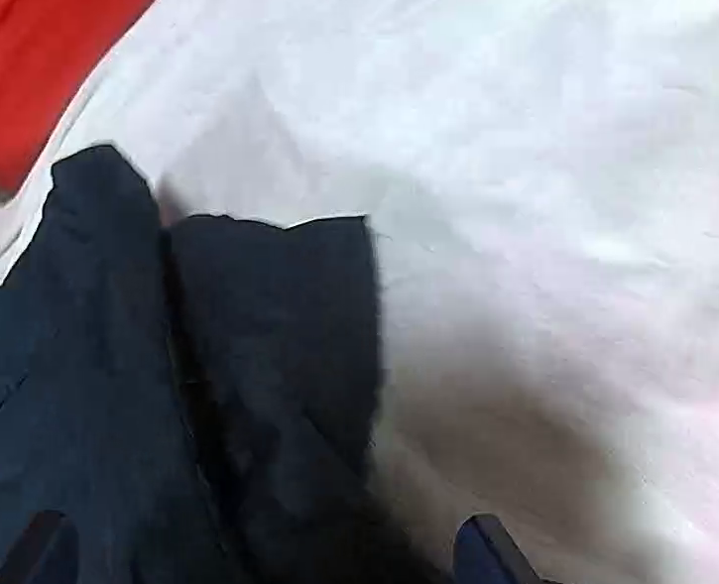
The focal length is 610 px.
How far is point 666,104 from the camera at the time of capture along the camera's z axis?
0.18 m

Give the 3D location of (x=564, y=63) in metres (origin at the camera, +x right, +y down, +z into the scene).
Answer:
(0.080, -0.087, 0.212)

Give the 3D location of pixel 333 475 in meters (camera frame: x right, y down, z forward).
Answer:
(-0.007, 0.056, 0.180)

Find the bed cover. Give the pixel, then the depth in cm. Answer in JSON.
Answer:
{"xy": [697, 152], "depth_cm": 16.8}

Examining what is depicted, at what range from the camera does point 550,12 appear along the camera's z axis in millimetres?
224

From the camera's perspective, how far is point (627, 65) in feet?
0.64

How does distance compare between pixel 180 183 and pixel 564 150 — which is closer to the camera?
pixel 564 150

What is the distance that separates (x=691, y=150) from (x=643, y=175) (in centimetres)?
1.9

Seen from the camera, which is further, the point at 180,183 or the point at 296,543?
the point at 180,183

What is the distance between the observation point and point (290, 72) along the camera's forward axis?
330mm

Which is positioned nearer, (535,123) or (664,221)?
(664,221)

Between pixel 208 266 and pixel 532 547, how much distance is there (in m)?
0.16

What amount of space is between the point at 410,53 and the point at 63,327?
0.21 m

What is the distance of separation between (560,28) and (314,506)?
19.9 cm

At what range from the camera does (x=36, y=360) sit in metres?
0.28

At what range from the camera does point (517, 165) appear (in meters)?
0.21

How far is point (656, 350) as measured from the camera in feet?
0.52

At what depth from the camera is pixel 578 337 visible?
0.17 metres
